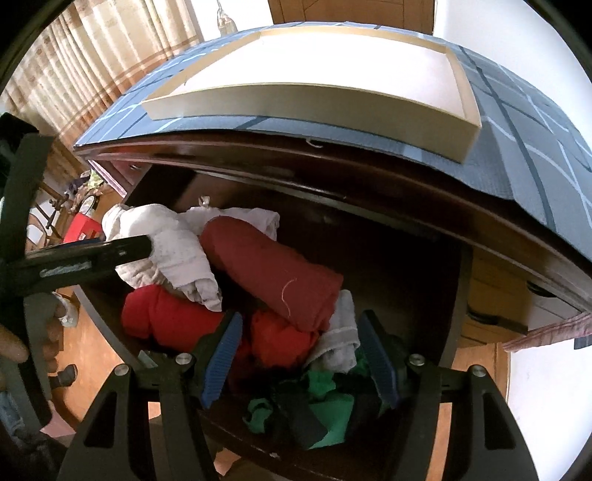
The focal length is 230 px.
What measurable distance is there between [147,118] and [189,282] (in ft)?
0.74

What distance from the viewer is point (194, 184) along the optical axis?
0.34 meters

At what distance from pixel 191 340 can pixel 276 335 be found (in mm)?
88

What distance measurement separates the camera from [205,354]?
0.08 metres

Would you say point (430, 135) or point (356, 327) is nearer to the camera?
point (430, 135)

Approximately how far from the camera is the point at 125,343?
0.17 m

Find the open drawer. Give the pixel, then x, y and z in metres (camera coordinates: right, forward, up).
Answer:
(449,333), at (0.114, 0.137, -0.060)

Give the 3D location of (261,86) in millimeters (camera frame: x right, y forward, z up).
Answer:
(-23, 113, 105)

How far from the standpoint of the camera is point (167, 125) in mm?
173

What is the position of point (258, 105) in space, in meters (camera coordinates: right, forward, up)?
(-0.027, 0.131, 0.102)

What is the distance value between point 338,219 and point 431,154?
6.67 inches

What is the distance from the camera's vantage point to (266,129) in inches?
5.12

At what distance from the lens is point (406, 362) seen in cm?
7.3

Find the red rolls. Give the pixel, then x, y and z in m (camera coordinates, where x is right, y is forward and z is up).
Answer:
(273,273), at (-0.020, 0.183, -0.016)

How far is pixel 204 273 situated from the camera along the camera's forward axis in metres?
0.20

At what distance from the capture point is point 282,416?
0.457 feet

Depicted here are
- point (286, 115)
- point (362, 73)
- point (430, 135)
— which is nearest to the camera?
point (430, 135)

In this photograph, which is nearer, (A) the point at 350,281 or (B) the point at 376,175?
(B) the point at 376,175

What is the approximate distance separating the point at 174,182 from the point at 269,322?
28.4 cm
